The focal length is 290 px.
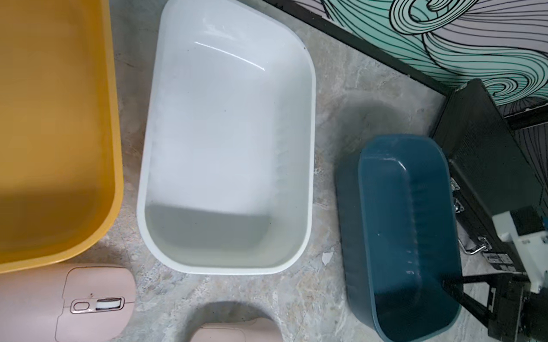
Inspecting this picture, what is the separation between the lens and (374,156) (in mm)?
434

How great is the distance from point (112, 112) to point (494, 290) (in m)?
0.437

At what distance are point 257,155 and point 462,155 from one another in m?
0.339

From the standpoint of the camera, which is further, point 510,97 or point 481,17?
point 510,97

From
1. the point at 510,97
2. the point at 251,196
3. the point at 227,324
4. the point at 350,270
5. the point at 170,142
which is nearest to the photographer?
the point at 227,324

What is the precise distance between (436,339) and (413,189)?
0.230 metres

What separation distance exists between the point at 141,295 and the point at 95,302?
47 mm

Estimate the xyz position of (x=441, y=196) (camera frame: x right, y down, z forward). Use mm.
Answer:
(252, 36, 424)

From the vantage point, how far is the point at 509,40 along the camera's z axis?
50.4cm

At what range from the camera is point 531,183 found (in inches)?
22.23

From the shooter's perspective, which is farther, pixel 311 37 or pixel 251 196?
pixel 311 37

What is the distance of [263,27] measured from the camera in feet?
1.049

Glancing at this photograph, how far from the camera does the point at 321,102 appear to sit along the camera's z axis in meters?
0.414

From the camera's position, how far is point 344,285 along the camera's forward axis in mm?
378

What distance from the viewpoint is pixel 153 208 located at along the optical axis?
0.936 feet

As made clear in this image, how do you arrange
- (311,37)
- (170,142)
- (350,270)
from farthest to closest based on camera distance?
(311,37), (350,270), (170,142)

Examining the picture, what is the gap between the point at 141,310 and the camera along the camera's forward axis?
10.42 inches

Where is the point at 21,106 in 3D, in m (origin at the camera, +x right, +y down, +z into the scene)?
(-0.207, -0.049, 0.250)

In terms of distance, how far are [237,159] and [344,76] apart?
221 millimetres

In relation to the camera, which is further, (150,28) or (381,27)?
(381,27)

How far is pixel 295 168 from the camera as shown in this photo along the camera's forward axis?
12.76 inches

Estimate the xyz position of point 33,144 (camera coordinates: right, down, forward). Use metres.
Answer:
(-0.199, -0.019, 0.249)

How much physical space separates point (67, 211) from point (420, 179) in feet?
1.486
